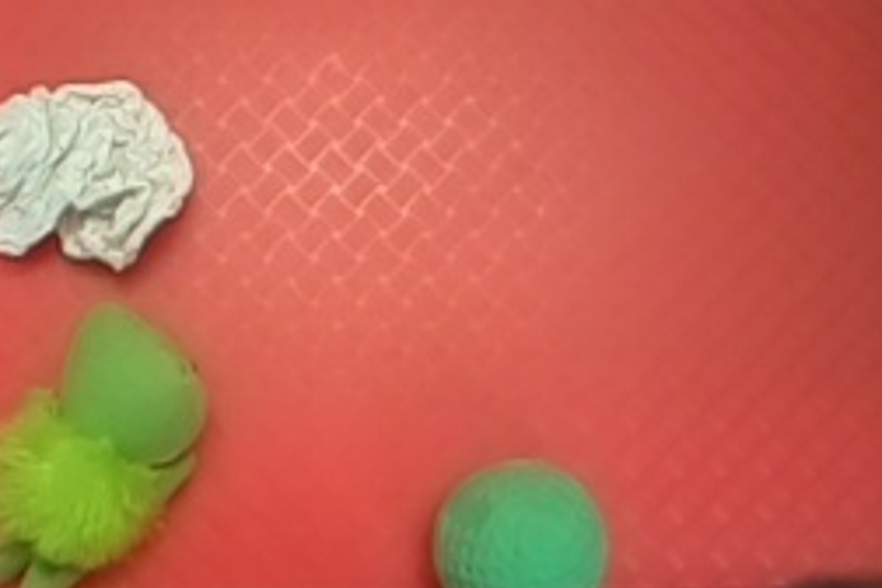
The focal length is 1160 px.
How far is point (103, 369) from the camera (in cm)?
27.2
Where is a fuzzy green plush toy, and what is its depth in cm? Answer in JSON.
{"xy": [92, 460], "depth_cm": 27.0}
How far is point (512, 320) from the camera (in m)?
0.298
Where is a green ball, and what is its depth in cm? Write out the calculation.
Location: (519, 547)
Edges: (432, 549), (607, 549)
Apparent span = 607 - 432 = 175 px
Real span ~ 4.1 cm
Distance = focal length * real span / apparent span = 1160 * 4.1 / 175 = 27.2 cm
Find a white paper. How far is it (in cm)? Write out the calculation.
Location: (71, 169)
Edges: (61, 85), (61, 250)
Apparent span = 250 - 85 = 165 px
Real span ~ 4.2 cm
Distance = focal length * real span / apparent span = 1160 * 4.2 / 165 = 29.5 cm
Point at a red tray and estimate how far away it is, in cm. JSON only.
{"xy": [729, 19], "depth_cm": 30.8}
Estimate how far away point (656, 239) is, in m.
0.301
